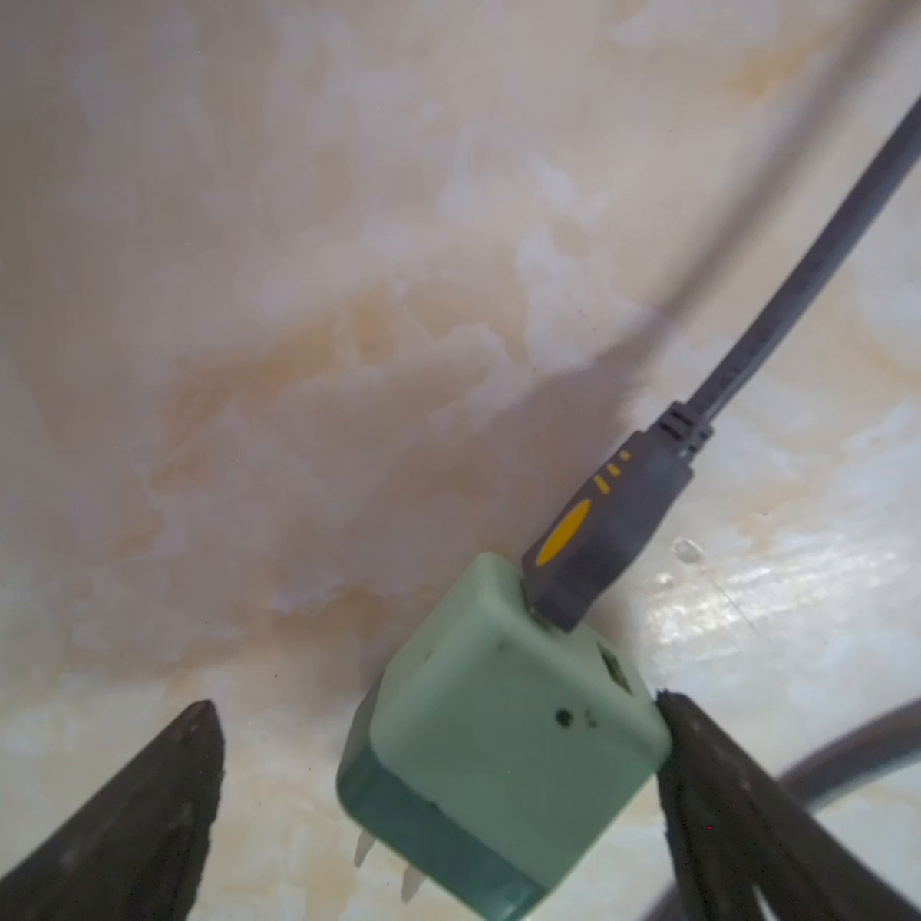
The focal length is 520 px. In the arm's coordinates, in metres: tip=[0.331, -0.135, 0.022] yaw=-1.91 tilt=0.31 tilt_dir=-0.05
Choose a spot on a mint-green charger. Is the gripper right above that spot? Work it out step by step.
Mint-green charger: pixel (508, 733)
Going straight down, the gripper lands at: (430, 733)
Gap right in the image ~ 0.012 m
Gap up in the image ~ 0.013 m
Image right, in the arm's axes = (cos(yaw), sin(yaw)) = (cos(-1.91), sin(-1.91)) = (-0.333, -0.943)
Image up, in the arm's axes = (-sin(yaw), cos(yaw)) = (0.943, -0.333)
Move = gap right * image right + gap up * image up = 0.012 * (-0.333, -0.943) + 0.013 * (0.943, -0.333) = (0.008, -0.016) m
New position = tip + move = (0.331, -0.135) + (0.008, -0.016) = (0.339, -0.151) m
Length of the move = sqrt(0.008**2 + (-0.016)**2) = 0.018 m
Lined up (within 0.02 m)? 0.018 < 0.02, so yes
